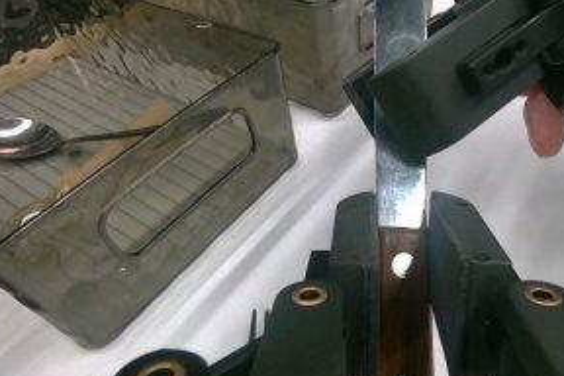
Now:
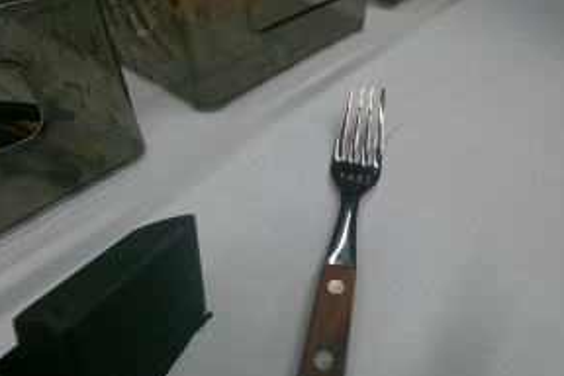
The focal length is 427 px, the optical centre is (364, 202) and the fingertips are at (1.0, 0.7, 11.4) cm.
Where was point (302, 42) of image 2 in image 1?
[224, 206]
